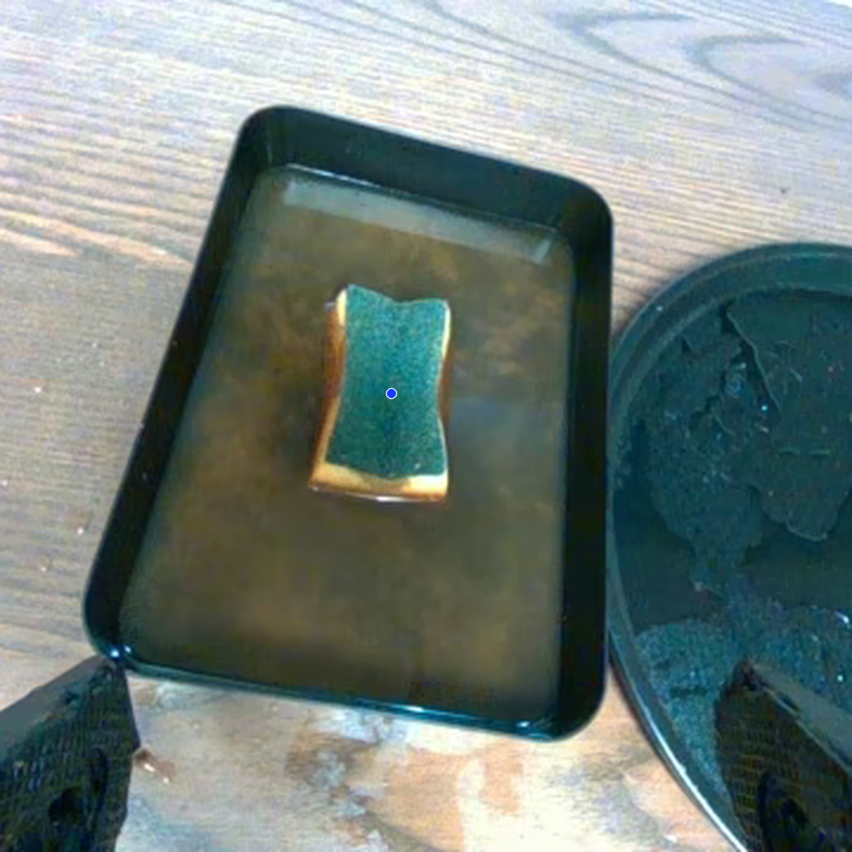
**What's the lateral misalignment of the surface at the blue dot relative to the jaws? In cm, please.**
left 1.5

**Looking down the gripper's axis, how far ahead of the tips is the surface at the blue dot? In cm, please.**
22.7

